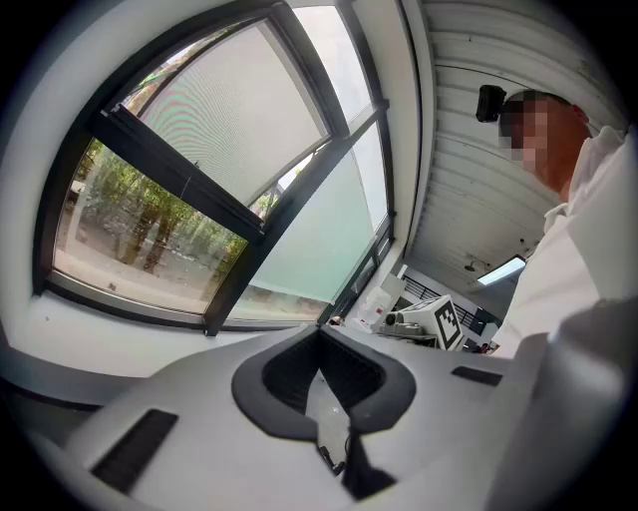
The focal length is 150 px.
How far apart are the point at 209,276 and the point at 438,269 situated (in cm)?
452.9

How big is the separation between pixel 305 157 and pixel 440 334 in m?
1.034

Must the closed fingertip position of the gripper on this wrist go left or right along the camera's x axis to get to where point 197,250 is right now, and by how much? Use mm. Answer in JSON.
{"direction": "left", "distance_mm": 640}

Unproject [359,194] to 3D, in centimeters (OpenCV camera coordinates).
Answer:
(42.2, -60.1, 143.0)

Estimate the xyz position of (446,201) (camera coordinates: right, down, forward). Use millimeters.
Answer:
(1798, -736, 1669)

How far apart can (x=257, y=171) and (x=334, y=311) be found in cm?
203.9

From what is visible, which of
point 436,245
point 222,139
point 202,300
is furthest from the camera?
point 436,245

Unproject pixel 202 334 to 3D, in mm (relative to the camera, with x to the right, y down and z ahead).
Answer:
(-652, 463, 675)

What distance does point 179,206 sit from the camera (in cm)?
54.0

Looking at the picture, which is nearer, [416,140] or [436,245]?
[416,140]

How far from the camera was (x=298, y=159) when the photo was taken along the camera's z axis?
2.832ft

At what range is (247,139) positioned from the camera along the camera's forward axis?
661 millimetres

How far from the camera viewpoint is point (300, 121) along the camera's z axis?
716mm

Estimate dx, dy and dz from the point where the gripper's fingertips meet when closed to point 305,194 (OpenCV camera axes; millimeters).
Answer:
(-74, -381, 684)

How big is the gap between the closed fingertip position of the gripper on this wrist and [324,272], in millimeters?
1524

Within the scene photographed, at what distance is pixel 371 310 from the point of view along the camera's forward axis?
5.434 ft

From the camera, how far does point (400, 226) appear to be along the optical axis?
2.581m

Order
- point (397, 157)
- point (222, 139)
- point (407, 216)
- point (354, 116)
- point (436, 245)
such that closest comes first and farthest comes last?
point (222, 139), point (354, 116), point (397, 157), point (407, 216), point (436, 245)

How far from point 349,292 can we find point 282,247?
5.649 ft

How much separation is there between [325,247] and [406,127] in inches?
54.84

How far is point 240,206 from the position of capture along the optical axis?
23.75 inches

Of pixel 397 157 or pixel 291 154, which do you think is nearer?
pixel 291 154

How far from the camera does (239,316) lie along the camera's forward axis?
106.7 centimetres

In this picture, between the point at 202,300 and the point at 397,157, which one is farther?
the point at 397,157

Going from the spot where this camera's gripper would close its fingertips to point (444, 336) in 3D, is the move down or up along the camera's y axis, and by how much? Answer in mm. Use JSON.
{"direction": "down", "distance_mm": 47}

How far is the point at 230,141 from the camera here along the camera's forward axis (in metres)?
0.624

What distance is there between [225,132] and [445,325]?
1.046 metres
